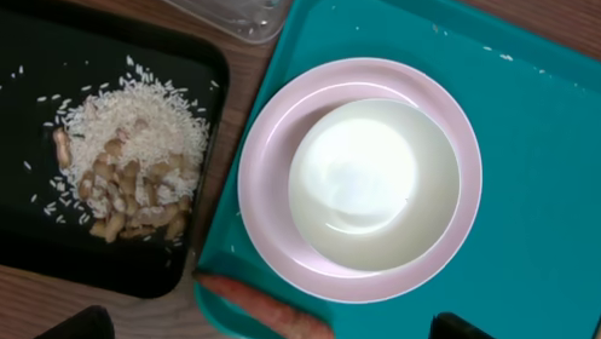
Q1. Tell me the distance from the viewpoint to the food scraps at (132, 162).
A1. 27.9 cm

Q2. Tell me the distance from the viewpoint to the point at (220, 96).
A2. 30.3 cm

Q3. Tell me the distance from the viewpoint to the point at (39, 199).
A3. 29.2 cm

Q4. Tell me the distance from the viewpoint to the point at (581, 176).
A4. 34.1 cm

